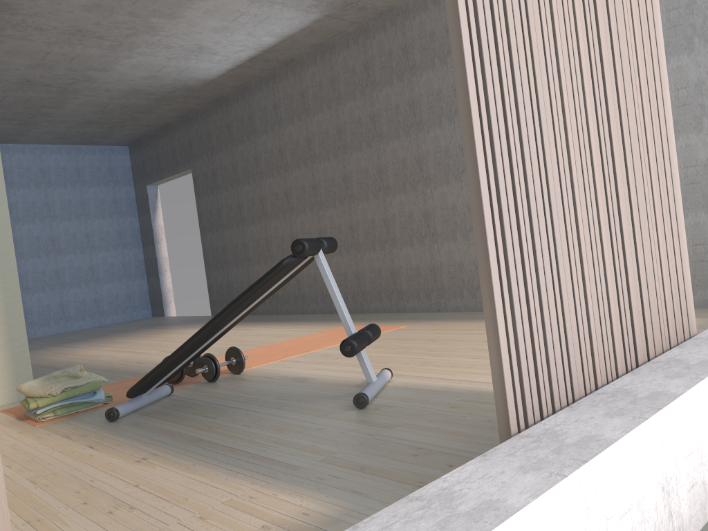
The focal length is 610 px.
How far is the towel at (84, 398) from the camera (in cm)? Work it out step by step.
Edges: (26, 413), (103, 391)
True span ≈ 44.2 cm
Span in pixels = √((103 - 26)² + (413 - 391)²) = 80 px
Distance from the camera = focal length × true span / span in pixels = 610 × 44.2 / 80 = 337.0 cm
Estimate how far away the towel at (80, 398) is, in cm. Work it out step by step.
Edges: (26, 413), (103, 391)
True span ≈ 43.9 cm
Span in pixels = √((103 - 26)² + (413 - 391)²) = 80 px
Distance from the camera = focal length × true span / span in pixels = 610 × 43.9 / 80 = 334.7 cm
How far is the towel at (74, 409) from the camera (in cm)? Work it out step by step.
Edges: (29, 418), (112, 398)
True span ≈ 46.4 cm
Span in pixels = √((112 - 29)² + (418 - 398)²) = 85 px
Distance from the camera = focal length × true span / span in pixels = 610 × 46.4 / 85 = 333.0 cm
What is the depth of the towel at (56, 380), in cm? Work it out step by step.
Edges: (16, 388), (106, 379)
True span ≈ 49.6 cm
Span in pixels = √((106 - 16)² + (388 - 379)²) = 90 px
Distance from the camera = focal length × true span / span in pixels = 610 × 49.6 / 90 = 336.2 cm
